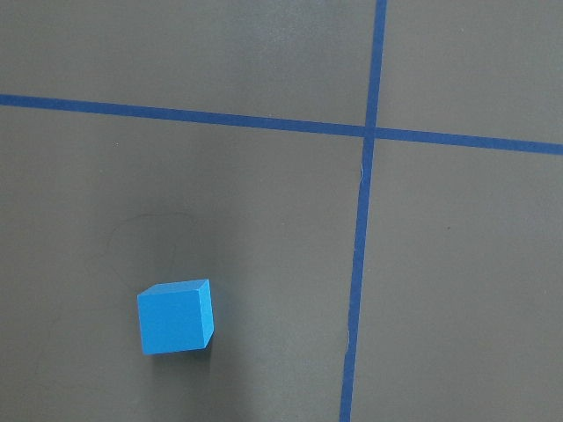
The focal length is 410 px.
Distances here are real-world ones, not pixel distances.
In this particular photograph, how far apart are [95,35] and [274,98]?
174 mm

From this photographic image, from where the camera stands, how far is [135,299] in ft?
1.229

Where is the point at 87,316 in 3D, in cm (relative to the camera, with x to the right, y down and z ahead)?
(-17.9, 9.8, 37.3)

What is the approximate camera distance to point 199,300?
32.5 centimetres

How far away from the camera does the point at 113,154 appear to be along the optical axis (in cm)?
37.4

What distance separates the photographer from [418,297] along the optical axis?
38.2 cm

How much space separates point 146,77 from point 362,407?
1.206 ft

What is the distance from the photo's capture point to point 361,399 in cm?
38.0

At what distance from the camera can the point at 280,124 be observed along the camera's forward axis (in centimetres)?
37.8

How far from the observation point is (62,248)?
0.372 meters

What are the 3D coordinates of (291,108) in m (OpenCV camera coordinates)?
(0.009, -0.094, 0.378)

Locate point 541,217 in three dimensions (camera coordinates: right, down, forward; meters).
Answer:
(0.247, 0.008, 0.385)

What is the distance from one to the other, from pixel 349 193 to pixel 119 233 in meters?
0.217

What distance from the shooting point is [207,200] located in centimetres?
37.6

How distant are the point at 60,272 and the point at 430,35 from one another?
409 millimetres

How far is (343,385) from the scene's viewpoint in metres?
0.380

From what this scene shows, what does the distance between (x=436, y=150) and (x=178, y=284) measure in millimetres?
269

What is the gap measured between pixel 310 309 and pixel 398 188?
141mm
